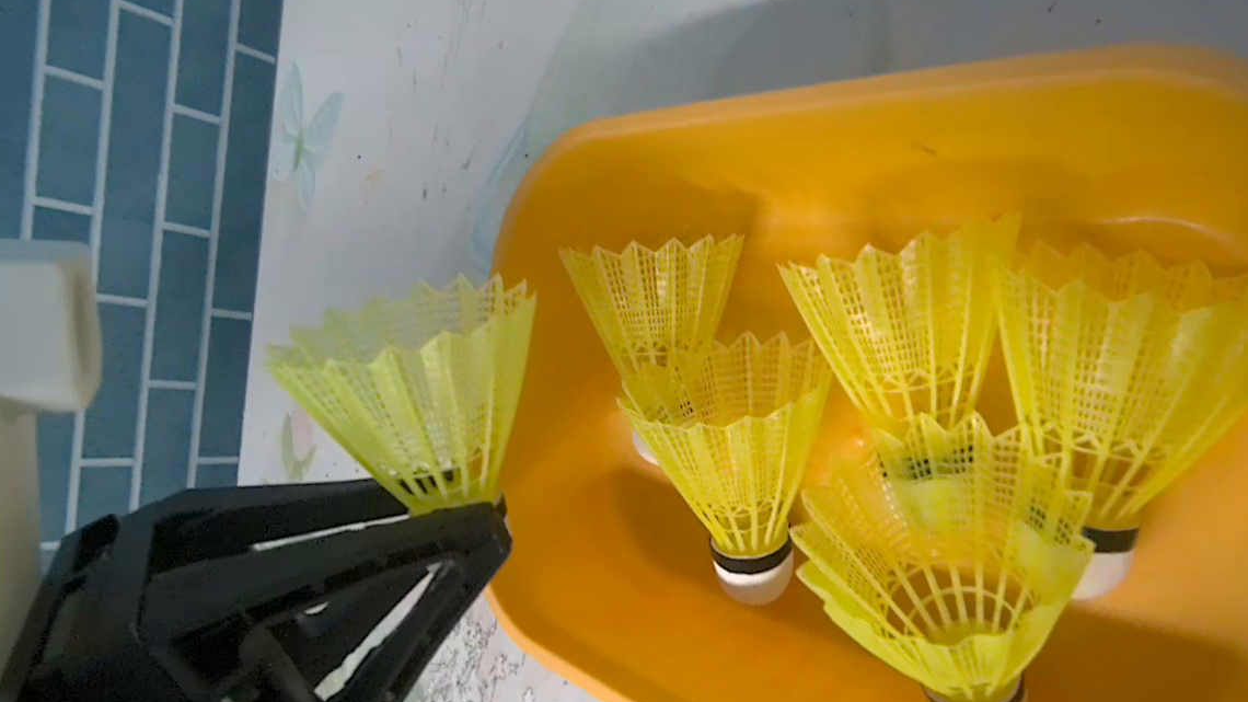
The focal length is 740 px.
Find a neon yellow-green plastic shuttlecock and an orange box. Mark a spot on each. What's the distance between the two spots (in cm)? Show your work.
Neon yellow-green plastic shuttlecock: pixel (897, 312), depth ~ 19.0 cm
Orange box: pixel (1196, 686), depth ~ 18.2 cm
Gap across the image ~ 11.2 cm
Depth gap = 19.0 - 18.2 = 0.8 cm
Straight-line distance = sqrt(gap across the image**2 + depth gap**2) = sqrt(11.2**2 + 0.8**2) = 11.2 cm
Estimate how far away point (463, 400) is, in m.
0.173
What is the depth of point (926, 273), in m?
0.185
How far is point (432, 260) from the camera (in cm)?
43.1
